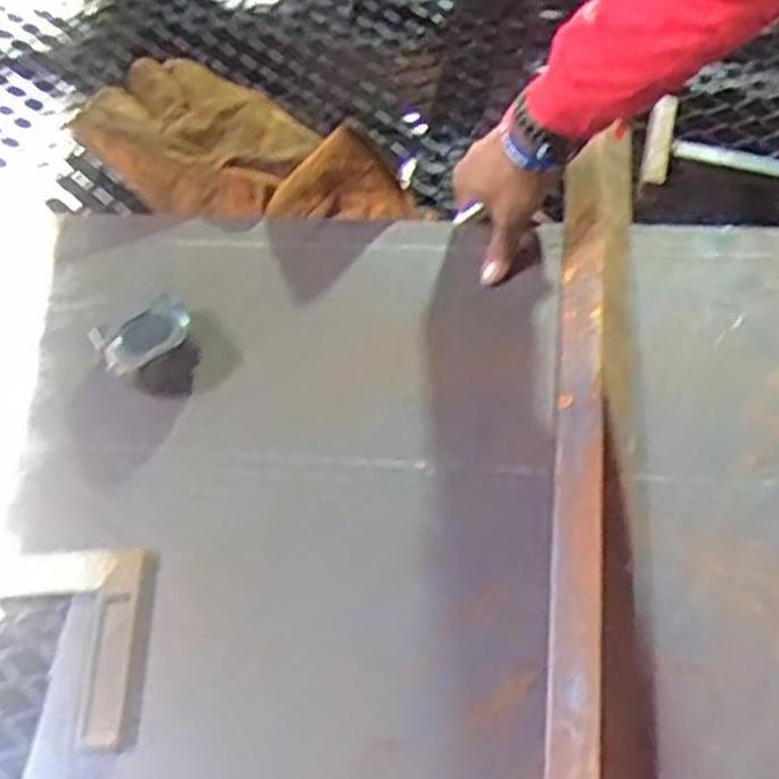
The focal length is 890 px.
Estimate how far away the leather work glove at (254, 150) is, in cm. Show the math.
Endpoints: (112, 86), (438, 218)
Real span ≈ 30.8 cm
Span in the image = √((438 - 112)² + (218 - 86)²) = 352 px
Depth = focal length × real span / span in the image = 890 × 30.8 / 352 = 77.9 cm
